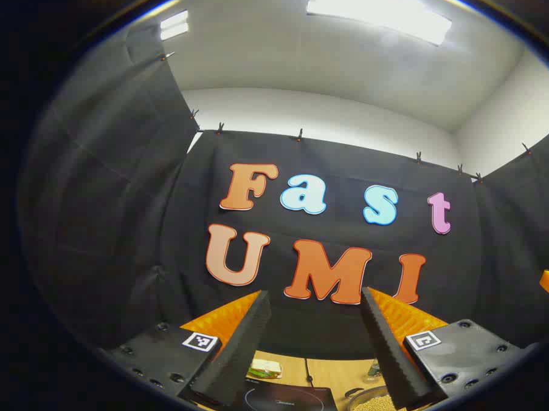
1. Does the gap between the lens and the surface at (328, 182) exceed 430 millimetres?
Yep.
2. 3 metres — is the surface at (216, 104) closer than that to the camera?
Yep.
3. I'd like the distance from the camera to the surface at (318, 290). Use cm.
Roughly 70.6 centimetres.
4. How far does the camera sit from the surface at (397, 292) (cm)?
About 62.5 centimetres from the camera.
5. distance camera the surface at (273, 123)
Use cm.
The camera is 190.1 centimetres from the surface at (273, 123).
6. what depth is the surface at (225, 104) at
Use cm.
I'd say 207.7 centimetres.
